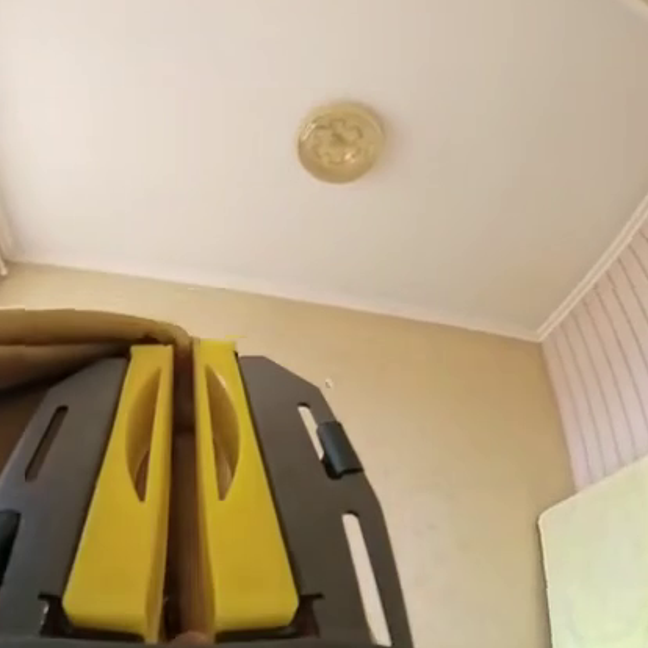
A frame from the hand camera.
What's the front-to-back distance from the spot at (445, 43) to the spot at (558, 489), relative to the camera? -> about 2.9 ft
how far away is the spot at (323, 368) from the camera in this shot -> about 9.2 ft
Does the camera see the spot at (157, 302) at a greater distance than the spot at (496, 11)? -> yes
